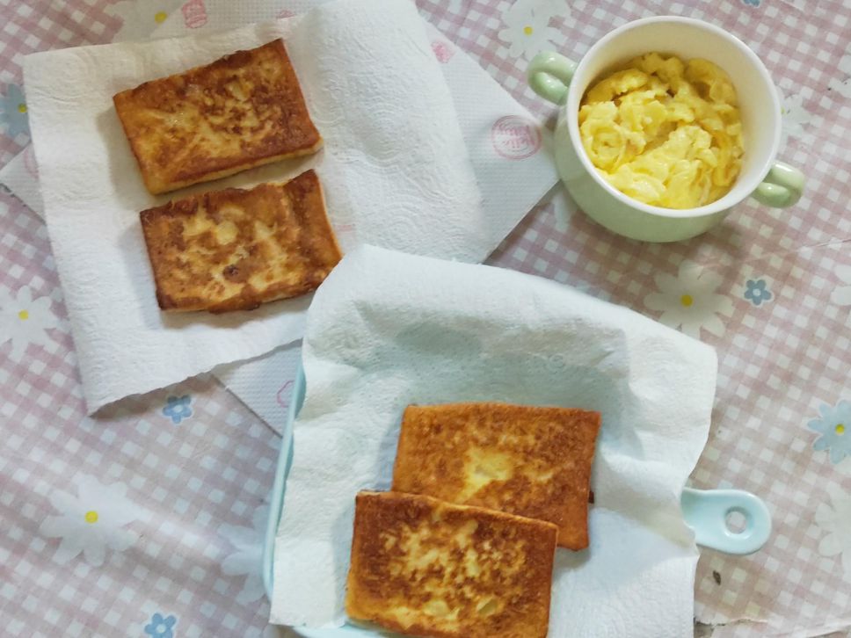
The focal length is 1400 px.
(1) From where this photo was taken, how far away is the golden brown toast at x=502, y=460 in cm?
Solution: about 73.7 centimeters
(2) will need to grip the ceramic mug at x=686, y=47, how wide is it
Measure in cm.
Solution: about 15.0 centimeters
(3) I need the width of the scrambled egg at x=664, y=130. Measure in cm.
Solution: about 8.9 centimeters
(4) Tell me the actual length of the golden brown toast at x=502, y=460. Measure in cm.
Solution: about 10.1 centimeters
